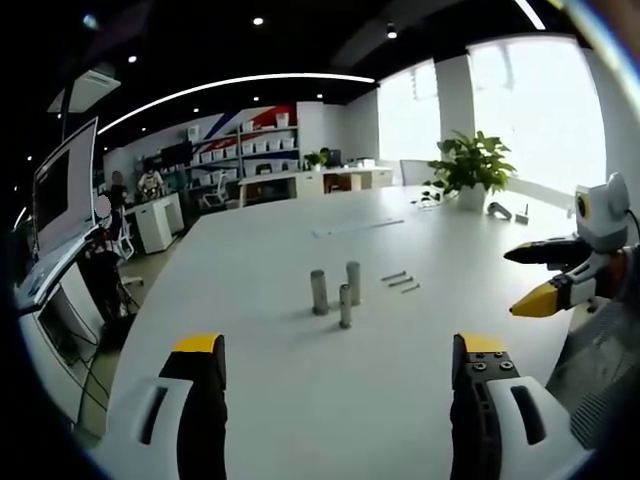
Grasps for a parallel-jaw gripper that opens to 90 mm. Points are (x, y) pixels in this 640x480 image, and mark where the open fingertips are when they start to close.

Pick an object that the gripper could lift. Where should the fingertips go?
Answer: [[304, 293], [334, 290]]

